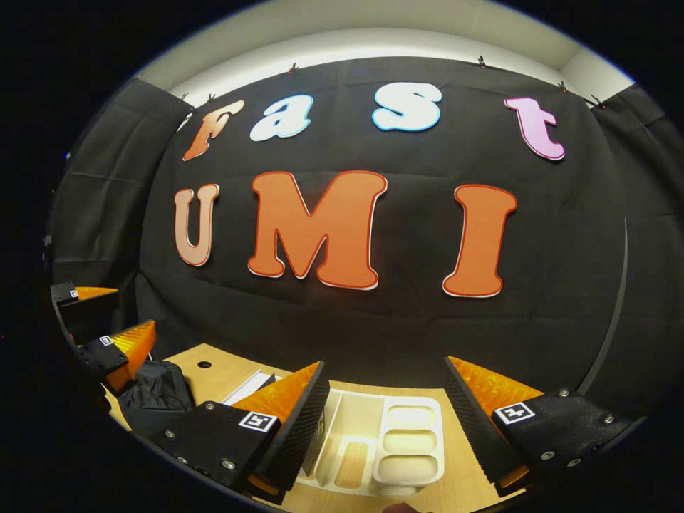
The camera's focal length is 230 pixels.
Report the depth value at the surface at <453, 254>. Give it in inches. 19.3 inches from the camera.
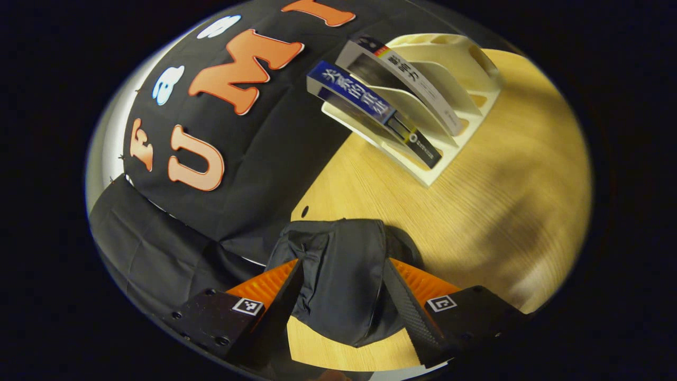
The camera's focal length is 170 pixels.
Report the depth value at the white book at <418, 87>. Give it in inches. 7.5 inches from the camera.
